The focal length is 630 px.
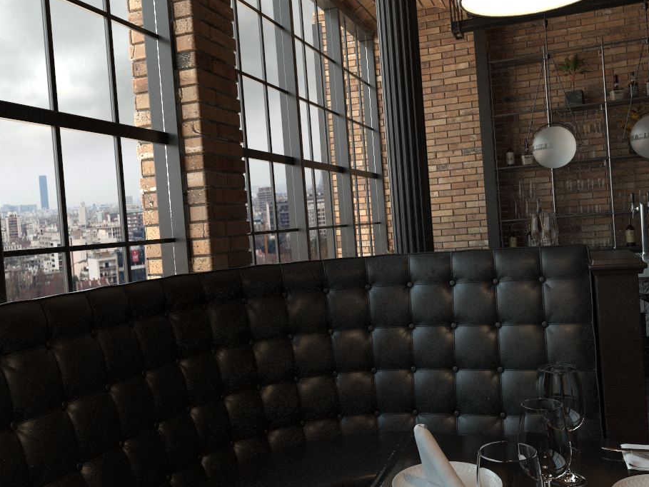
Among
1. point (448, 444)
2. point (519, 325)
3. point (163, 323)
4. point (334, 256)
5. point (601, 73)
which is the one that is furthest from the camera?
point (601, 73)

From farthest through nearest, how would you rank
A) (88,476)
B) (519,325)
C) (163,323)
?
1. (519,325)
2. (163,323)
3. (88,476)

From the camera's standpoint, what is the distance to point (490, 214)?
22.5 feet

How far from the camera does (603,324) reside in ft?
7.57

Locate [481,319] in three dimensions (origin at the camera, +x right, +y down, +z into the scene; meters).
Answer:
(0.63, 0.30, 2.53)

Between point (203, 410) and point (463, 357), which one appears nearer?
point (203, 410)

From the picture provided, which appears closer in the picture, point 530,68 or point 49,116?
point 49,116

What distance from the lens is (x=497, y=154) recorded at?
283 inches

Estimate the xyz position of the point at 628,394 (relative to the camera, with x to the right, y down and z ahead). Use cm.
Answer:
(110, 55, 229)

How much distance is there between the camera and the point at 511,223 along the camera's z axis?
7176 millimetres

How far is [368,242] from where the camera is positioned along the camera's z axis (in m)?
6.82

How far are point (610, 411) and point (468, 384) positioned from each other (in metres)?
0.52

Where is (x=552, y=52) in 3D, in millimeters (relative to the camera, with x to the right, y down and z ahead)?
(2394, -2001, 6587)

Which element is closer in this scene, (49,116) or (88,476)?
(88,476)

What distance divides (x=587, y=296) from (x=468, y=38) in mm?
5083

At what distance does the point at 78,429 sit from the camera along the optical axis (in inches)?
70.2

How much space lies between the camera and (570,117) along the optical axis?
6898mm

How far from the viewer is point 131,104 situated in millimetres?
3105

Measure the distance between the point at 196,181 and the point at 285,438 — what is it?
146cm

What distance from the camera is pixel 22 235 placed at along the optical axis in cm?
243

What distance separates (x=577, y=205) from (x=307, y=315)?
5204 millimetres

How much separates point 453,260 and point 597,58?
5.24 meters

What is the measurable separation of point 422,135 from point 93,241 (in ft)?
5.30
